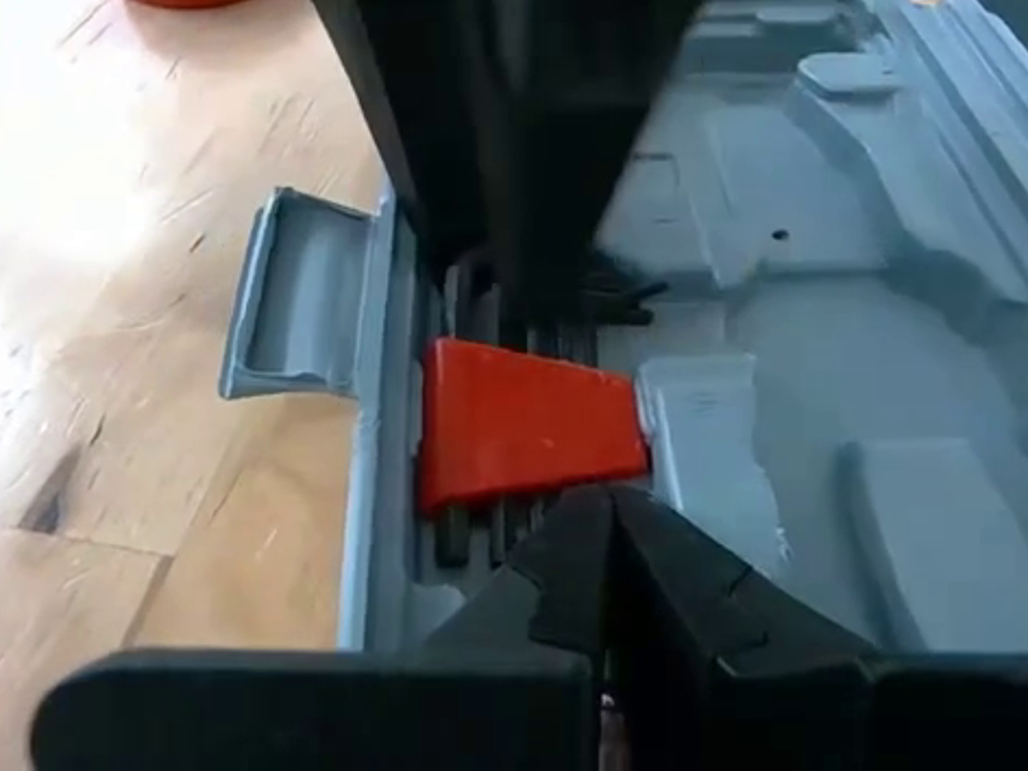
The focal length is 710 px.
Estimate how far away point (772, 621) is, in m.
0.063
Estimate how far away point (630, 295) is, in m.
0.125
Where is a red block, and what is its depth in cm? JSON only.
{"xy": [528, 430], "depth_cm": 10.4}
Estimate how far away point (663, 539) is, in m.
0.082
